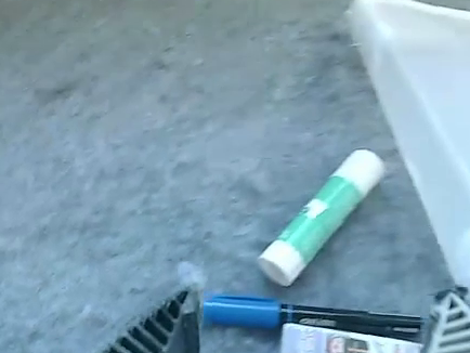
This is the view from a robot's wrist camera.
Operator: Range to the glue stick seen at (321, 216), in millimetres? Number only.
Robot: 238
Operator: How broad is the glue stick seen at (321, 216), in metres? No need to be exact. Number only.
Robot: 0.02
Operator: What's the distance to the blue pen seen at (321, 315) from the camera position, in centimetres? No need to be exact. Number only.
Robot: 22
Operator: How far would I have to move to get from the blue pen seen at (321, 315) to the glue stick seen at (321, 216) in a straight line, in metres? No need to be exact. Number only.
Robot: 0.05
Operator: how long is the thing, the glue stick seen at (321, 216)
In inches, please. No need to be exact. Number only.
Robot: 3
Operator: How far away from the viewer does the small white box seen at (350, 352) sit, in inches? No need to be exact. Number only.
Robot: 8
